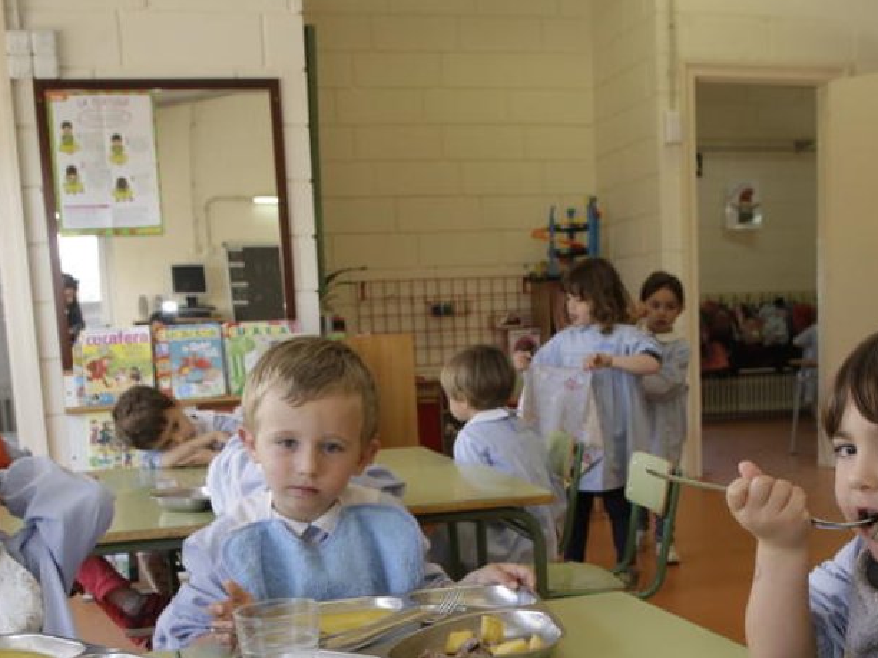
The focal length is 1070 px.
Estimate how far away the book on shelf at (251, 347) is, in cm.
436.7
